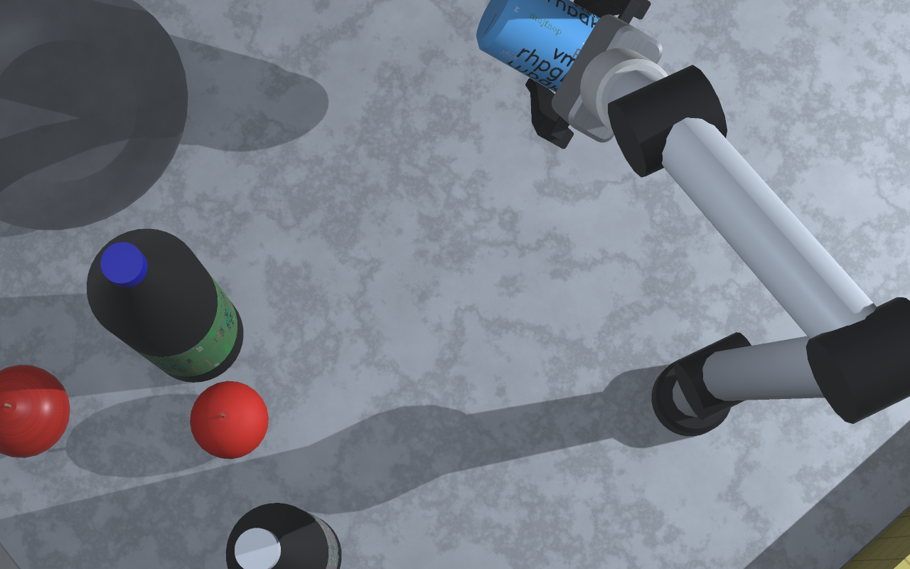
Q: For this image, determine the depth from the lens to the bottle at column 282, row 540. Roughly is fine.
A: Close to 1.0 meters.
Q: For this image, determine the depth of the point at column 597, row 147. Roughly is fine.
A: Close to 1.4 meters.
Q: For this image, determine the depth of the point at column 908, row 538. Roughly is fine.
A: Close to 1.2 meters.
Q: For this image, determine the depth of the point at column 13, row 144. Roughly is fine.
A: Close to 1.4 meters.
